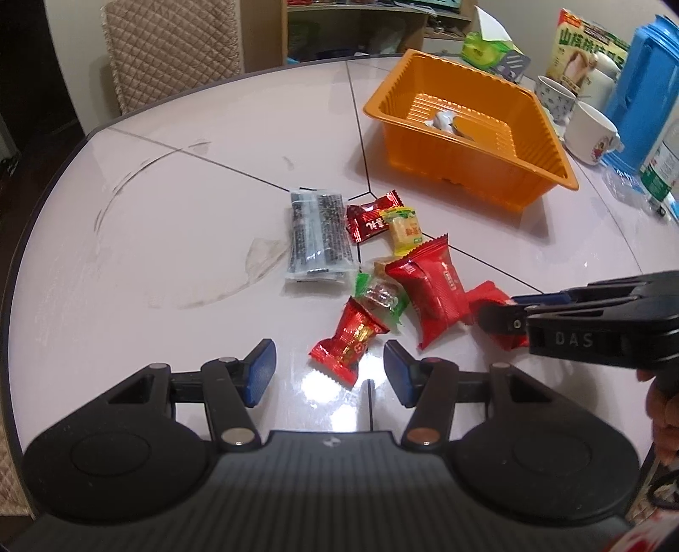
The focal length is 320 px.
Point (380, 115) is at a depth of 25 cm.
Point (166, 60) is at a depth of 74 cm.
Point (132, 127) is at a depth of 36 cm.
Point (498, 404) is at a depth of 7 cm.
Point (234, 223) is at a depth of 26 cm.
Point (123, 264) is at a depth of 23 cm.
